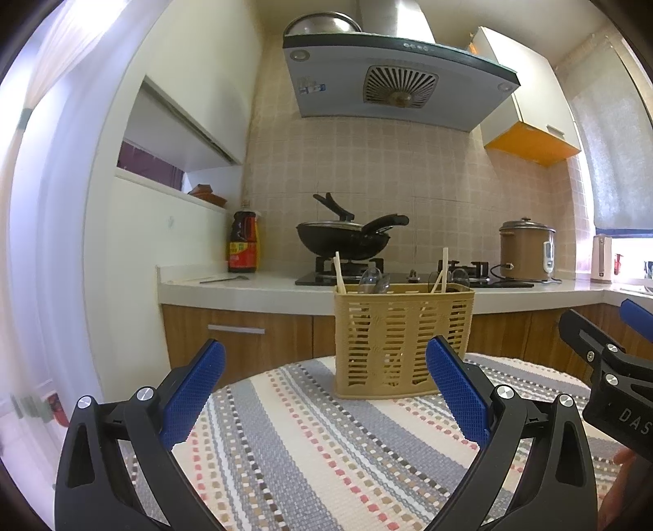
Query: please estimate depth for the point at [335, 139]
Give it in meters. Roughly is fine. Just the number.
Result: 1.07
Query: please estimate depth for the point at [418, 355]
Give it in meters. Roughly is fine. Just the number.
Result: 0.29
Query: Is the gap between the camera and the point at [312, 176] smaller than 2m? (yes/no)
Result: yes
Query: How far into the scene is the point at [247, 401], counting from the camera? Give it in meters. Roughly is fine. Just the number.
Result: 0.29
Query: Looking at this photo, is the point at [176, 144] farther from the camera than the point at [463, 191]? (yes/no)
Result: no
